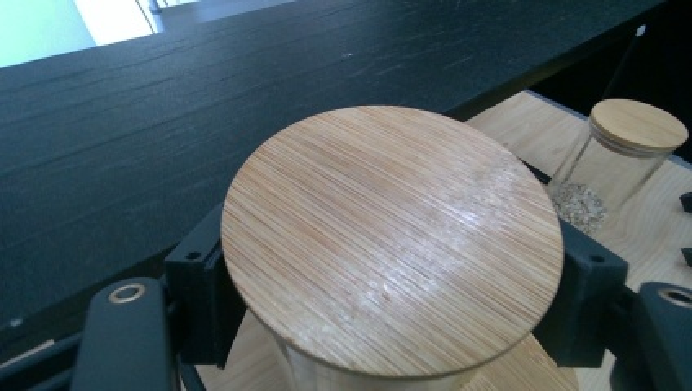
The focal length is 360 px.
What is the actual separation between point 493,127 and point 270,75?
0.43 metres

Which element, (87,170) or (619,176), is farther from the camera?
(619,176)

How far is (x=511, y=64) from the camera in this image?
22.8 cm

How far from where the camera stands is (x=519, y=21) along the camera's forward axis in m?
0.28

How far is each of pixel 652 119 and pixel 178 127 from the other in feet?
1.17

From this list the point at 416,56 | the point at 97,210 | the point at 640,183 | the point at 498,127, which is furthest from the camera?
the point at 498,127

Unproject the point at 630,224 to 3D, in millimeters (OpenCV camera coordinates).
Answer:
(338, 34, 417)

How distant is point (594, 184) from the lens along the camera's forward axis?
314 millimetres

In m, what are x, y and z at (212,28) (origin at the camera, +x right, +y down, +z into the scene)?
(-0.101, -0.127, 0.266)

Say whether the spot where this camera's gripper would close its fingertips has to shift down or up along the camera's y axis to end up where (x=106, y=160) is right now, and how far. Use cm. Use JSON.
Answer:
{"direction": "up", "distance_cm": 2.4}

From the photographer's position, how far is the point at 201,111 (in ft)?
0.62

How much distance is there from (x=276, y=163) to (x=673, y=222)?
1.756ft

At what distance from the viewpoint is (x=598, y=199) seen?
322 millimetres

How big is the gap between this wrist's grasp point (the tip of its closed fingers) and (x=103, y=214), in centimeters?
10.7

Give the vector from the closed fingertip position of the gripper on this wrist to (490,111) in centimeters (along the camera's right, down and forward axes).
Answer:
(22.7, -14.6, 46.6)

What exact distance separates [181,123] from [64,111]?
0.07 metres

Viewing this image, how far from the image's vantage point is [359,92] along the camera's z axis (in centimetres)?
20.3

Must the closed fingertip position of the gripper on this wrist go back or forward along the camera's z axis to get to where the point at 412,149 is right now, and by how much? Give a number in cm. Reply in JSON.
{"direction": "back", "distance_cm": 4.0}

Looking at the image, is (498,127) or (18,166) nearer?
(18,166)

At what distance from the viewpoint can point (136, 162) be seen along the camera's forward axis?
0.522 ft

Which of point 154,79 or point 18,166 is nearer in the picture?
point 18,166

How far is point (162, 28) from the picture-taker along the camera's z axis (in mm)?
1513

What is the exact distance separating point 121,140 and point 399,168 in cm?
15.7

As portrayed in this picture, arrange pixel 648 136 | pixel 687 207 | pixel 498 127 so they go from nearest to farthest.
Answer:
pixel 648 136 < pixel 687 207 < pixel 498 127

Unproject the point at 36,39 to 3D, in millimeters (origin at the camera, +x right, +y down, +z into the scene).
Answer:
(-1129, -570, 1285)

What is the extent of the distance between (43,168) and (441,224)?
17.9cm

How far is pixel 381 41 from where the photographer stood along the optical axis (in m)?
0.25
